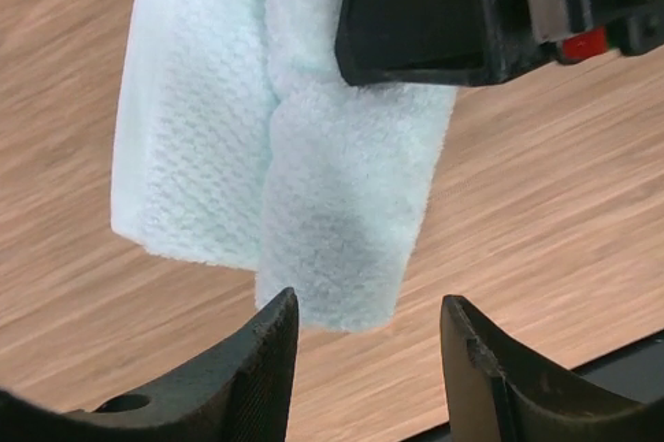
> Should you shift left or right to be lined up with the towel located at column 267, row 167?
Hmm, left.
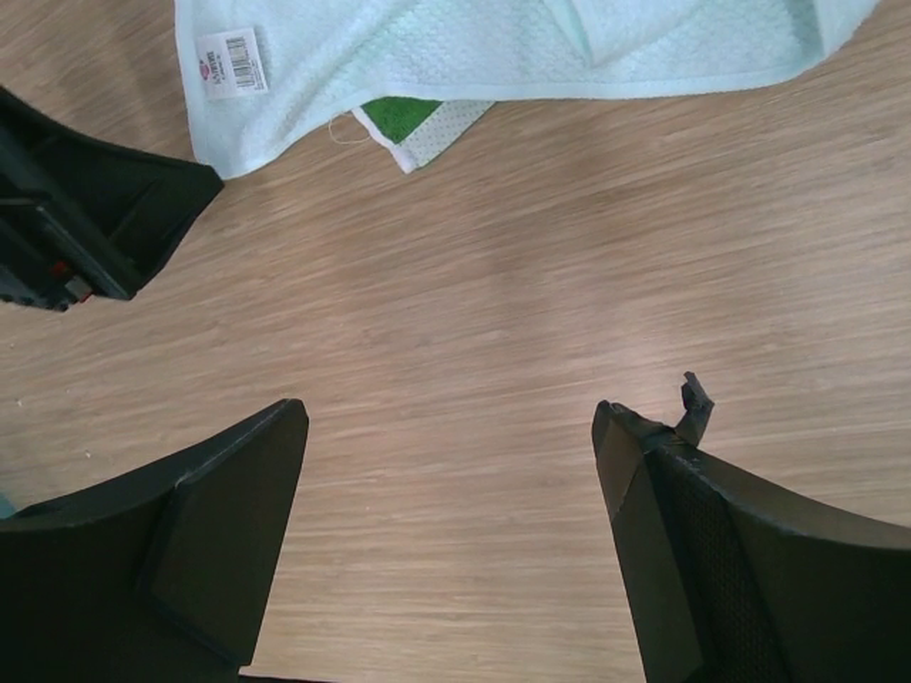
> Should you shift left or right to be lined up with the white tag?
Hmm, left.
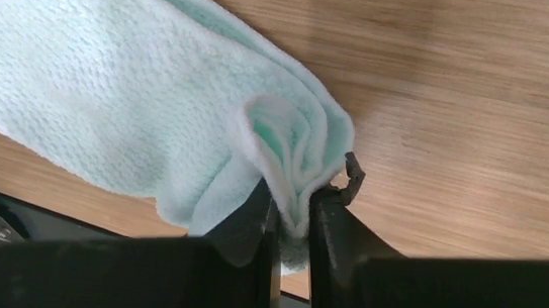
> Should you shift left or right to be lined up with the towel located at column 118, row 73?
Hmm, left.
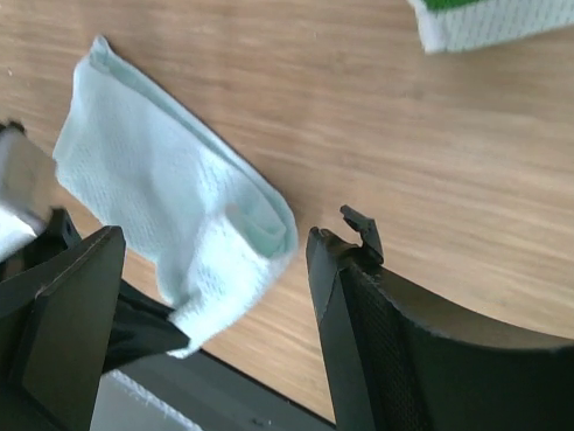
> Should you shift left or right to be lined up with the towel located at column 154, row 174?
Hmm, left.
